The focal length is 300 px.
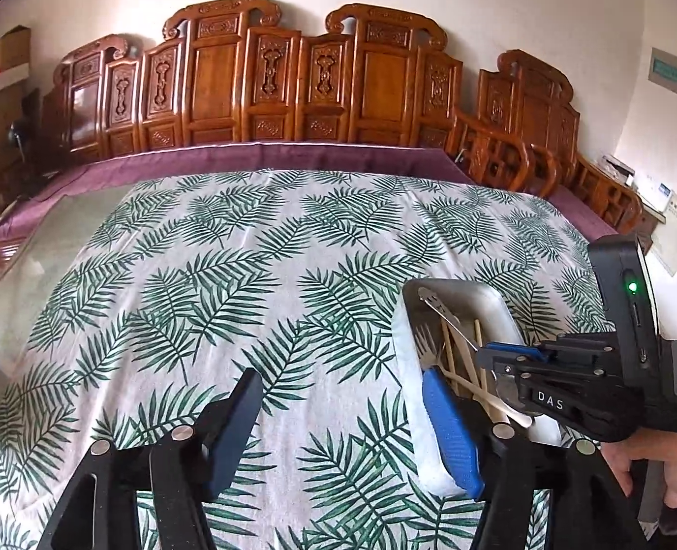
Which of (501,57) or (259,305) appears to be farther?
(501,57)

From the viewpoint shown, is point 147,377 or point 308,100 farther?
point 308,100

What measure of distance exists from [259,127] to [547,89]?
1.417m

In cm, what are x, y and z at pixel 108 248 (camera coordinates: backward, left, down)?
(-38.2, 36.9, -5.0)

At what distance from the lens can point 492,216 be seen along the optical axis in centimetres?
56.4

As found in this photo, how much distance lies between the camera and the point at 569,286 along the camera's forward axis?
0.421 metres

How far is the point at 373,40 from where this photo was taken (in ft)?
3.147

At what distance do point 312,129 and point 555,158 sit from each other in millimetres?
912

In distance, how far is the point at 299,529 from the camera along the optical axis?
16.3 cm

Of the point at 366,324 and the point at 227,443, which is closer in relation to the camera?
the point at 227,443

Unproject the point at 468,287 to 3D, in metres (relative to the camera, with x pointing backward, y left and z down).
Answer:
(-0.313, -0.144, 0.012)

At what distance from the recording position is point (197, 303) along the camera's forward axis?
1.051 ft

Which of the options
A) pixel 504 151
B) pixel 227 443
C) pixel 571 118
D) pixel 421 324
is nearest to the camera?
pixel 227 443

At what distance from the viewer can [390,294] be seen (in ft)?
1.179

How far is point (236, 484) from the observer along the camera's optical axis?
0.604 ft

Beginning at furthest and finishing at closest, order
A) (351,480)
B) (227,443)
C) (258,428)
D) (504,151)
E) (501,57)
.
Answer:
(501,57) > (504,151) > (258,428) > (351,480) > (227,443)

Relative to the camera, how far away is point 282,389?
0.837ft

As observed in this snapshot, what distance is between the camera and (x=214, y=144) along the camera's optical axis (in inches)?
41.98

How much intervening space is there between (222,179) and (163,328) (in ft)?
1.245

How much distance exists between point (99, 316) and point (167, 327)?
0.357ft

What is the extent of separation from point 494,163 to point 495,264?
658 mm

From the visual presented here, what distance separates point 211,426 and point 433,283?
272 millimetres

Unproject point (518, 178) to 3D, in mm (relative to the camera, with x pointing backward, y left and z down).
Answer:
(-760, -536, -298)
